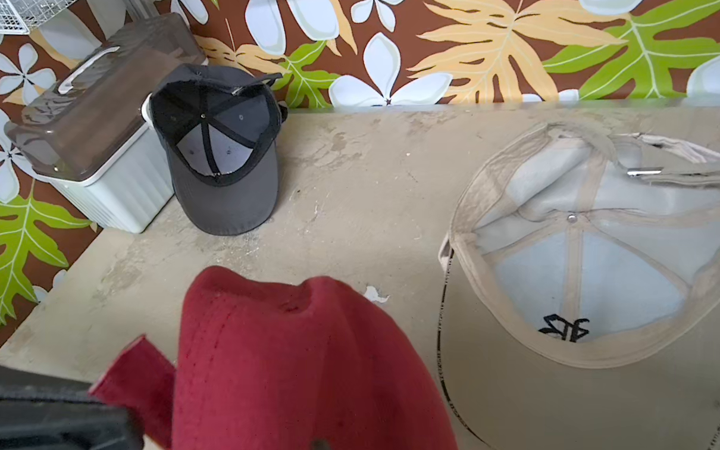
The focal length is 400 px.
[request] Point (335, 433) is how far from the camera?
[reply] approximately 0.095m
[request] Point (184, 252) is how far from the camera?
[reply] approximately 0.595m
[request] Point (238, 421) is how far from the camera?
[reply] approximately 0.079m
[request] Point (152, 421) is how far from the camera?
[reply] approximately 0.101m
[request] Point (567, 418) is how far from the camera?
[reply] approximately 0.308m
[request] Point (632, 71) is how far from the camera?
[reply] approximately 0.574m
